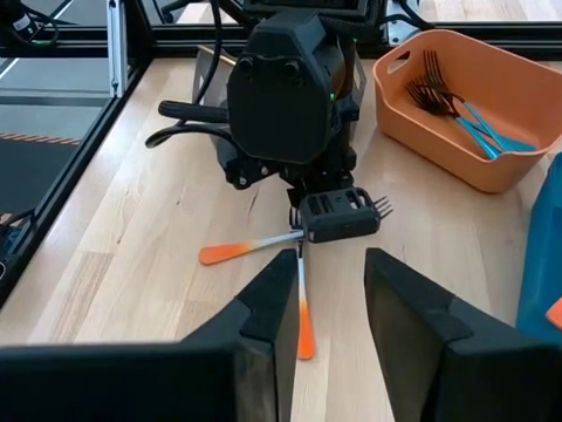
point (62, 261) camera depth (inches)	16
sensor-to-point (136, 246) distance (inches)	16
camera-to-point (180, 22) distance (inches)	27
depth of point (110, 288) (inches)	15
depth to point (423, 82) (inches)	20
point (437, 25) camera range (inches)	24
